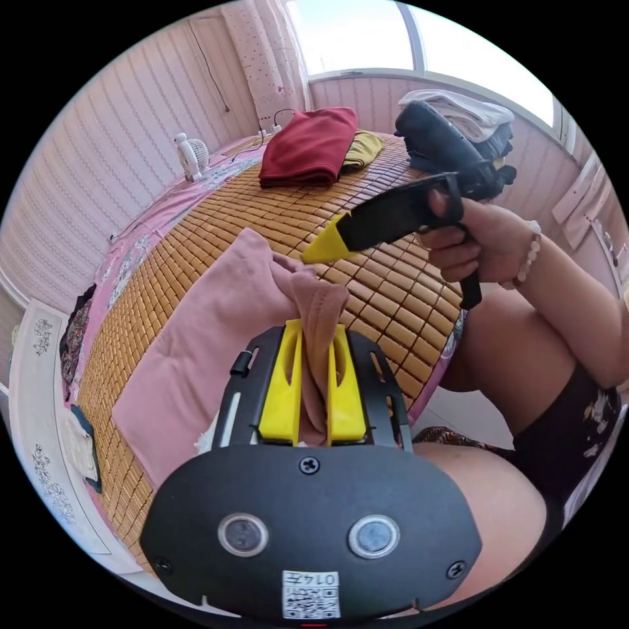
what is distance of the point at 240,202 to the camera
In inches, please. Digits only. 17.8
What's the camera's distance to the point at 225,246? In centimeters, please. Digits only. 37.3
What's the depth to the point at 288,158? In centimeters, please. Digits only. 37.5
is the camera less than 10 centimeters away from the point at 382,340 no
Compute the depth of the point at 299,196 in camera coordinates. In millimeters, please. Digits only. 396
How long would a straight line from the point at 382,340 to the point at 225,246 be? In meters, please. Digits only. 0.383
